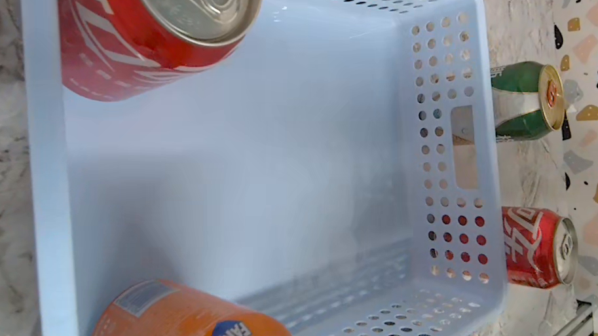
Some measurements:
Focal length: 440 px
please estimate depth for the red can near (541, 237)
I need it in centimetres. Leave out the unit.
37

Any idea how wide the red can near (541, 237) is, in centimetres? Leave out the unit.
7

